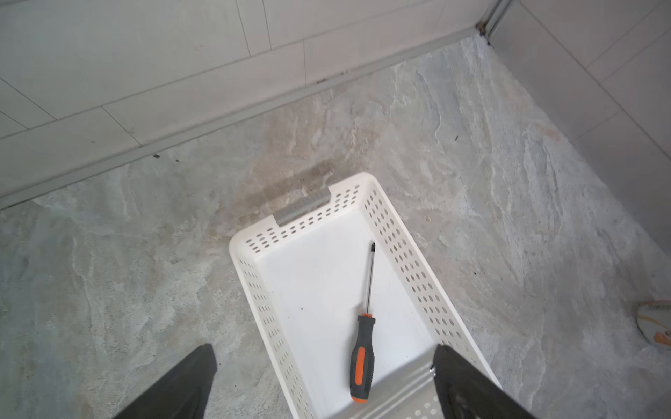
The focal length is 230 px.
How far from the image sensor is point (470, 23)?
53.1 centimetres

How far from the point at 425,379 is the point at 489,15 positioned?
0.70 meters

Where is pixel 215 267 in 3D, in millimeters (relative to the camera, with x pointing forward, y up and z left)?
(350, -71, 167)

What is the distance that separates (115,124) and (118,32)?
5.43 inches

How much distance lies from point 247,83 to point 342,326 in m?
0.41

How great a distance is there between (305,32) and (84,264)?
1.554 feet

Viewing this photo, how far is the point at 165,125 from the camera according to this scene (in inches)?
15.98

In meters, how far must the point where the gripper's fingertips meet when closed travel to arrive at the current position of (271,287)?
0.27

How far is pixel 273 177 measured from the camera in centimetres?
39.7

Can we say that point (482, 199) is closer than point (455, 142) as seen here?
Yes

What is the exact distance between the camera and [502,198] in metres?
0.41

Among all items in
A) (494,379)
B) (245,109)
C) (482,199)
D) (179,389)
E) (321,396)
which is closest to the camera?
(179,389)

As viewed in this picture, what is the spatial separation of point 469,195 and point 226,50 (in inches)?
17.62

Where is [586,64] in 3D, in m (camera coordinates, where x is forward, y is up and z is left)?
(0.472, 0.287, -0.519)

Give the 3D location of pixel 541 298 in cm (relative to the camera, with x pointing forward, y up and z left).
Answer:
(36.4, -11.8, -33.2)

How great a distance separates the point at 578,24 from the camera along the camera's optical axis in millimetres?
467

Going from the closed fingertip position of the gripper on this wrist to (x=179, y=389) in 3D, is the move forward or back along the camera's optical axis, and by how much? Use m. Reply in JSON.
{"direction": "back", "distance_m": 0.025}

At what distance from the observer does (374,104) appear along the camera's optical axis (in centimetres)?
45.1

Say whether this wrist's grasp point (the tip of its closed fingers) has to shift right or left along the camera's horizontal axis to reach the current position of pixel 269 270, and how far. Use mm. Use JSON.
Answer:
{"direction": "left", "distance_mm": 87}

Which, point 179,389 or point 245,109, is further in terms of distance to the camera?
point 245,109

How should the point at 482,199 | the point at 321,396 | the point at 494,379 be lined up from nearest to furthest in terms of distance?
1. the point at 494,379
2. the point at 321,396
3. the point at 482,199

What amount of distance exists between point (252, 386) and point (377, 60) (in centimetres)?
57.7

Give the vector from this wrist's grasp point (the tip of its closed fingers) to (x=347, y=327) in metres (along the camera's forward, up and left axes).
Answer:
(0.242, -0.098, -0.029)

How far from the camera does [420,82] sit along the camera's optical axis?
47.2 cm

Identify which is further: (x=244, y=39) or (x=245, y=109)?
(x=245, y=109)

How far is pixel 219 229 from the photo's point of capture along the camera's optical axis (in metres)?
0.37

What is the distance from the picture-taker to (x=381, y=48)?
47.7cm
